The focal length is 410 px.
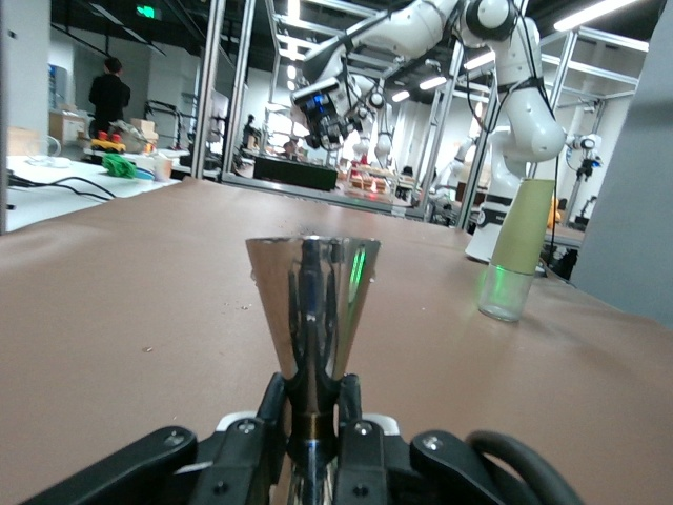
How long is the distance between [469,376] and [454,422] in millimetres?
103

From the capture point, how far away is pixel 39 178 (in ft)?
3.527

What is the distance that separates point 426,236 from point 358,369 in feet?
3.531

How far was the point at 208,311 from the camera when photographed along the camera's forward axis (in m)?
0.481

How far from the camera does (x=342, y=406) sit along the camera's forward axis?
0.442 feet

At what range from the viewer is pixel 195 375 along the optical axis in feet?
1.152

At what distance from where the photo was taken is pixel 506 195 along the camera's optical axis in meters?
1.084

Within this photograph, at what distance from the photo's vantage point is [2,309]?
1.281 feet

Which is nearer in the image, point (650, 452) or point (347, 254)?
point (347, 254)

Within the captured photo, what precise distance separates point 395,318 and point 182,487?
494 millimetres

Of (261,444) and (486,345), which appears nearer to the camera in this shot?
(261,444)

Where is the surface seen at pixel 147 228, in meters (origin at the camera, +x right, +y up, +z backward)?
(-0.374, 0.055, -0.791)

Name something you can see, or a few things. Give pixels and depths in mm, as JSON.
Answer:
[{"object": "jigger", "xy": [311, 295], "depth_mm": 124}]

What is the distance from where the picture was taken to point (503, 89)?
1003 mm

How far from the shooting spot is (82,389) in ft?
0.993

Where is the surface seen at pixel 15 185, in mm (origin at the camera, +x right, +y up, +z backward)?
(-765, 168, -953)

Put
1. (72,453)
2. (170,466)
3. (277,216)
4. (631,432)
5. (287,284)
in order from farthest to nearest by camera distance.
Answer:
1. (277,216)
2. (631,432)
3. (72,453)
4. (287,284)
5. (170,466)

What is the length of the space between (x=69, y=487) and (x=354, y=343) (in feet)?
1.297
